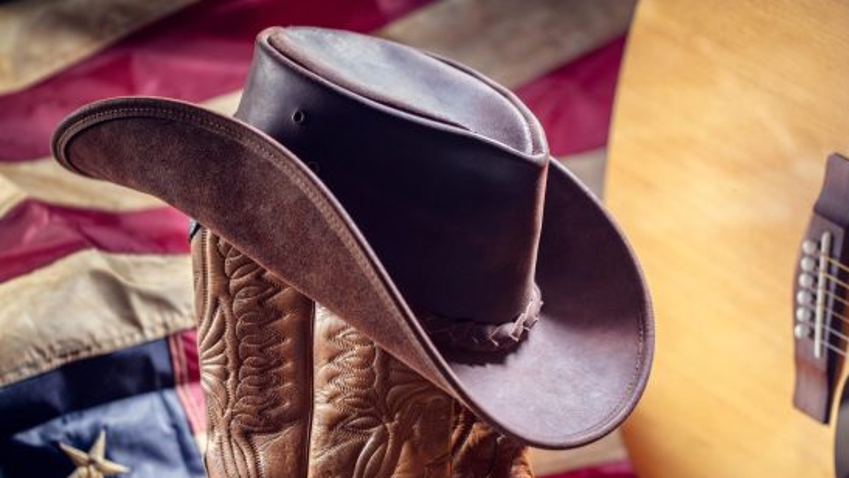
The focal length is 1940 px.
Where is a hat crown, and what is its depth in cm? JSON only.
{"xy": [413, 162], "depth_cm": 101.0}
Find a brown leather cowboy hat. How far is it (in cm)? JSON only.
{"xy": [402, 219], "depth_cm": 102.0}
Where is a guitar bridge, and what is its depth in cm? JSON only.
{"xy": [823, 284], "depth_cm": 125.8}
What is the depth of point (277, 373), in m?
1.074
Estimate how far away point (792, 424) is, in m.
1.312
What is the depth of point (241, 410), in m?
1.084
